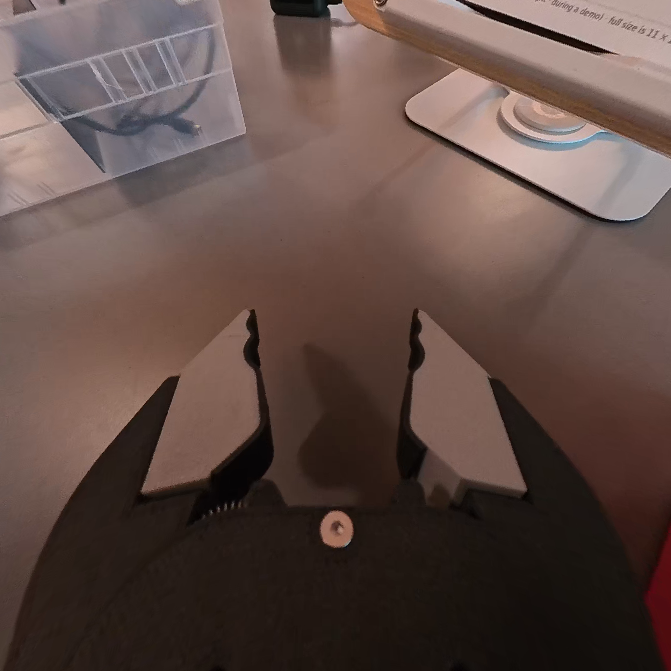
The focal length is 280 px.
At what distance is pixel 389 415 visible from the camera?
0.524ft

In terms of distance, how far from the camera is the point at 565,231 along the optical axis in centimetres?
20.8

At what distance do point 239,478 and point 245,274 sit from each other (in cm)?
16.6

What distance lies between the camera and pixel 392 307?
7.44 inches

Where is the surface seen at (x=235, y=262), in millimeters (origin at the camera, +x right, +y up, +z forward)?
(-75, 55, 212)

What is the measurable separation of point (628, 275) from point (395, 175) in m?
0.184

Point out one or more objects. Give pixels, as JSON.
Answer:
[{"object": "clear bin", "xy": [120, 83]}]

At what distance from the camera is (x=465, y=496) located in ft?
0.200

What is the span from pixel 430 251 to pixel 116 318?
22.7 centimetres

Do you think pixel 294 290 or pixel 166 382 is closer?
pixel 166 382

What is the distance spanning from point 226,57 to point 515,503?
32.6cm

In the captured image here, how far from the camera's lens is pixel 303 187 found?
24.2 centimetres

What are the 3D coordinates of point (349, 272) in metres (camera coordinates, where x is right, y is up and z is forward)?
(0.010, 0.046, 0.203)

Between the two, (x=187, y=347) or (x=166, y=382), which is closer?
(x=166, y=382)

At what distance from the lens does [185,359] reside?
0.180 metres

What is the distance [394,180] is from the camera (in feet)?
0.790

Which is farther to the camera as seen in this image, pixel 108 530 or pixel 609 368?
pixel 609 368

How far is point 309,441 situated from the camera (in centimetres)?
15.6
